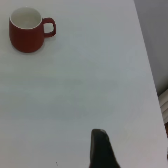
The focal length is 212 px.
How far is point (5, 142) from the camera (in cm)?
46.4
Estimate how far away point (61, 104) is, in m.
0.518
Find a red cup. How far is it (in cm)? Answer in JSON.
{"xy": [27, 30], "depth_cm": 52.3}
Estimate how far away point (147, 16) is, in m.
0.836
